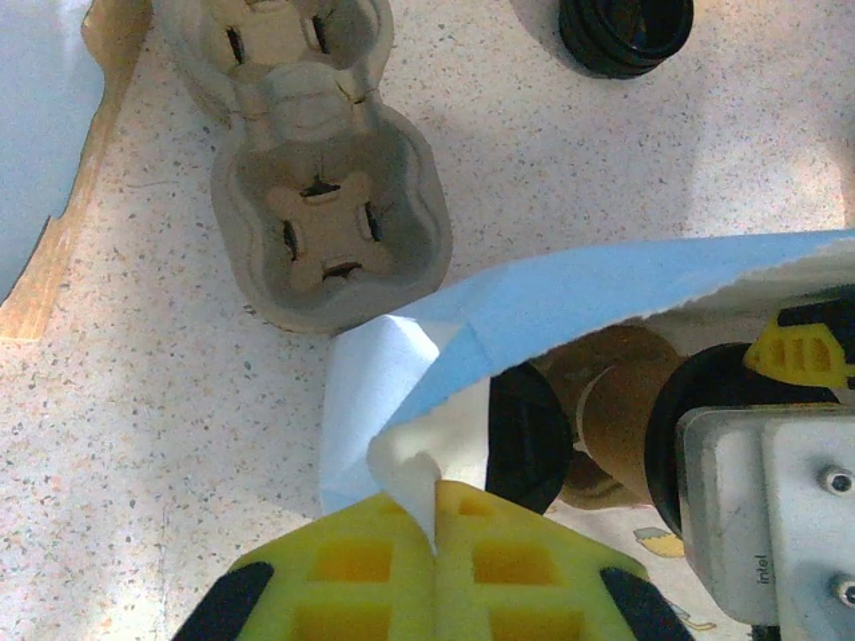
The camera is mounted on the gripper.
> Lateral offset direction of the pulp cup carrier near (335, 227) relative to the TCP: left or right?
left
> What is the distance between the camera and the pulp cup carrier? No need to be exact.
28 cm
